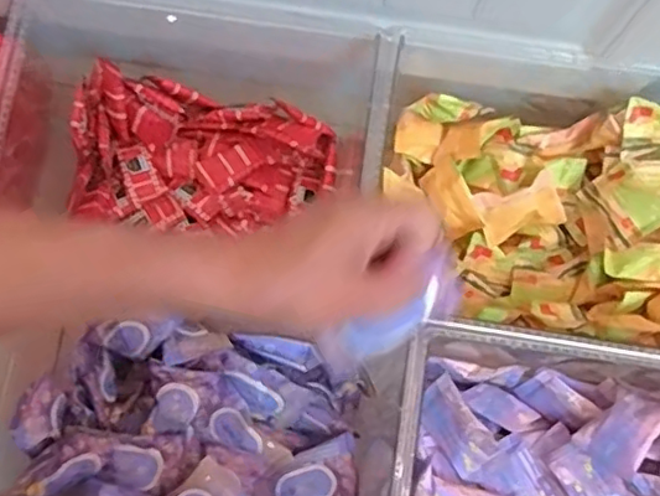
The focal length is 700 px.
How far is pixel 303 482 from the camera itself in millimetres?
492

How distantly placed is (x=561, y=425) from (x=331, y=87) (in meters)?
0.352

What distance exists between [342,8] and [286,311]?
0.240 m

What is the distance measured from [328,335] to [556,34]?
0.272 meters

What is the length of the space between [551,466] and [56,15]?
0.494m

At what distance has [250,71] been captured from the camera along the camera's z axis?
2.040 ft

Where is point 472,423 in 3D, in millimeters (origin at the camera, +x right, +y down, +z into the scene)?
(94, 117, 463)

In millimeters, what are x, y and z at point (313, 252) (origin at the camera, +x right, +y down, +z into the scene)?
(-8, 2, 330)

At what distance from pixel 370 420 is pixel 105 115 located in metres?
0.326

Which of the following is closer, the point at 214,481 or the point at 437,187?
the point at 214,481

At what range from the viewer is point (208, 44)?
0.566m

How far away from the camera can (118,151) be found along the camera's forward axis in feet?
1.920

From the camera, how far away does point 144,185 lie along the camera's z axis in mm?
573

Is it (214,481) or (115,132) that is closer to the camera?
(214,481)

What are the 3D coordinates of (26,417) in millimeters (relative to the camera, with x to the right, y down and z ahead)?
(-182, 101, 404)

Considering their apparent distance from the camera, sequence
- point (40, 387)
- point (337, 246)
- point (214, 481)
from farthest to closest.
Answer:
1. point (214, 481)
2. point (40, 387)
3. point (337, 246)

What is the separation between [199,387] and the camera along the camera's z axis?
490mm

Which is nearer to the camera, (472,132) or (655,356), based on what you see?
(655,356)

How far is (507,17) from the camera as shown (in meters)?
0.477

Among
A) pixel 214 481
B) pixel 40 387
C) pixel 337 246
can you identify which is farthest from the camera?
pixel 214 481

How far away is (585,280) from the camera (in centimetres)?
54.0

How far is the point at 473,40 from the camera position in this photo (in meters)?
0.501

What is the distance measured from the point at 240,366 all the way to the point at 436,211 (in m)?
0.197
